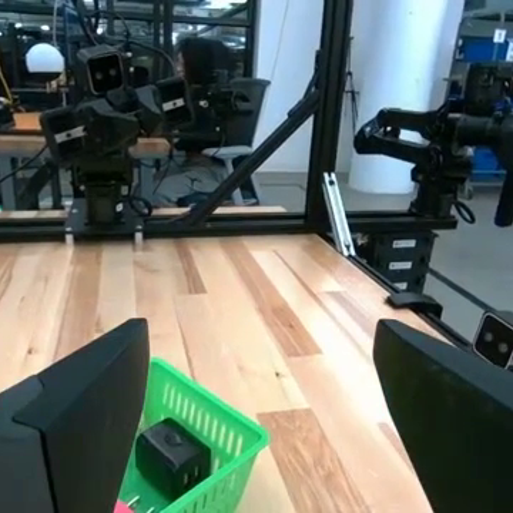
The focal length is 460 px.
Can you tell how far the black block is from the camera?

27.7 centimeters

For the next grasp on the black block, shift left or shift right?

left

